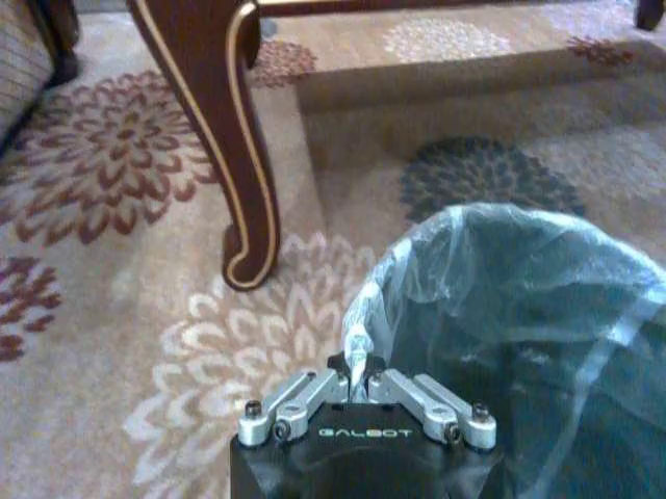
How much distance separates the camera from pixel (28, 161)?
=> ~71.8 cm
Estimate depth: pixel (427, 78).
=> ~96.3 cm
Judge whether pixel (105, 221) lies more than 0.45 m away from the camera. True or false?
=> true
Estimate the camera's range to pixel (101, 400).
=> ~43.4 cm
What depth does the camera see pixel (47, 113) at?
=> ~82.4 cm
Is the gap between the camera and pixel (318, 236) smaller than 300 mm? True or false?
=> false
